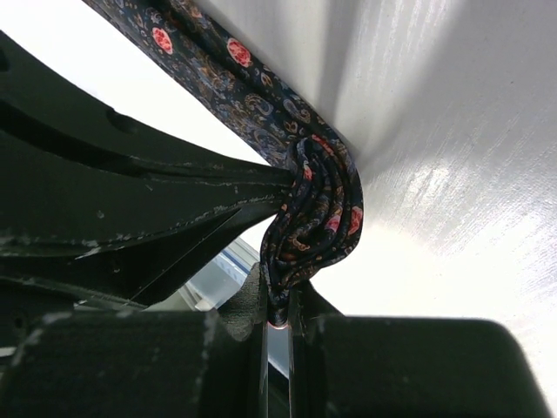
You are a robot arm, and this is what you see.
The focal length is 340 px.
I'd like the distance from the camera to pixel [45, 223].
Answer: 6.5 centimetres
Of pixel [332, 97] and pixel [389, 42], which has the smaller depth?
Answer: Pixel [389, 42]
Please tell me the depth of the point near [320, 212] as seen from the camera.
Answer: 13.2 centimetres
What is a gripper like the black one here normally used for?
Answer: It is normally used for grasping and holding things so they can be picked up or moved.
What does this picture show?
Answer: It shows a close-up of a black gripper holding a gathered fold of dark, flower-patterned cloth over a light surface.
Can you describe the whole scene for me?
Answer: A black gripper is pinching a bunched-up piece of dark patterned fabric above a pale, slightly shiny surface. The fabric has reddish flower shapes and small swirling motifs, and a strip of it stretches away toward the top left. Part of the background beyond the surface is blurry.
